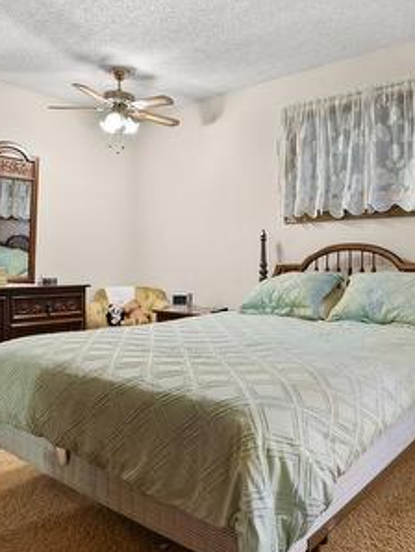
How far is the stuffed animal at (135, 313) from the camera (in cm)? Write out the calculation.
Endpoints: (122, 314), (153, 314)
Real size ≈ 30.2 cm
Size in the image = 153 - 122 = 31 px
Focal length ≈ 460 px
Depth = focal length × real size / size in the image = 460 × 30.2 / 31 = 448.1 cm
